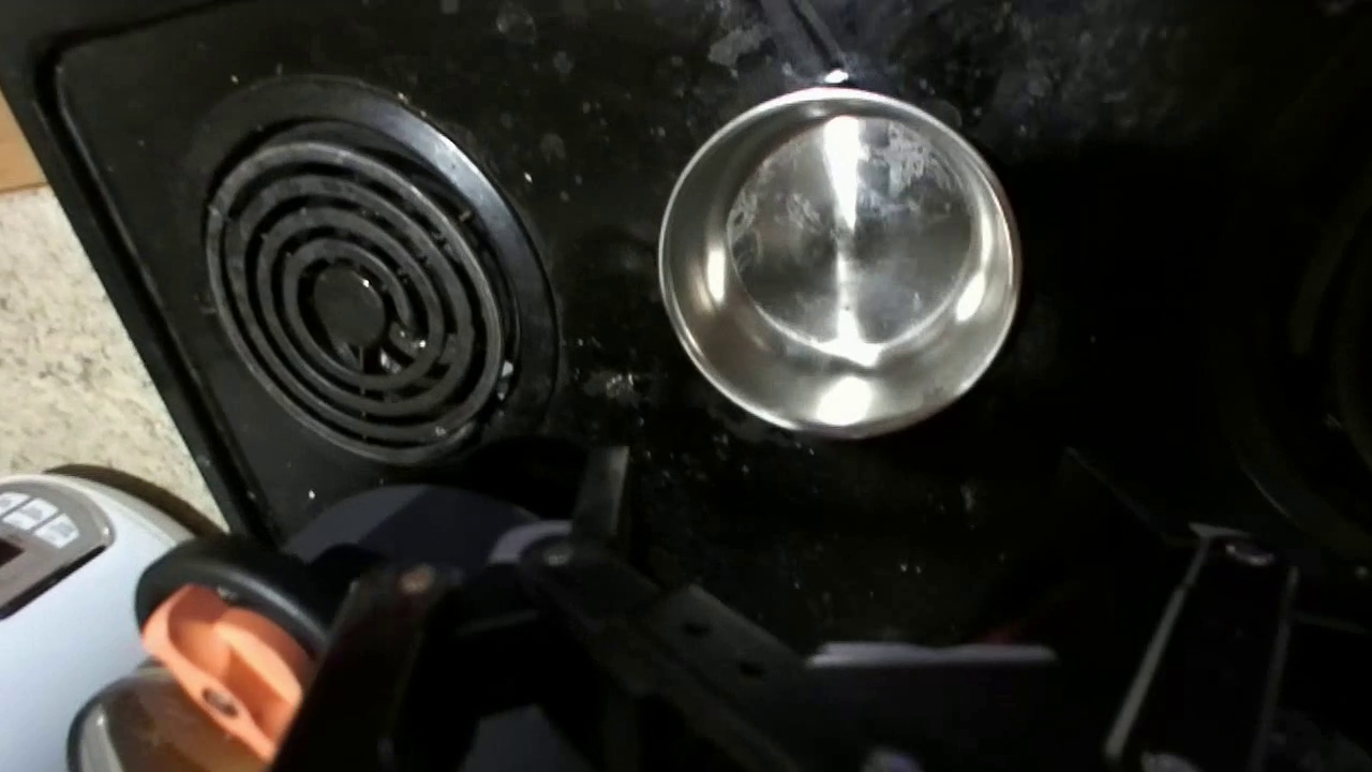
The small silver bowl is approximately 4.4 inches in width.
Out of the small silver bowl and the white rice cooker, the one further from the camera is the white rice cooker.
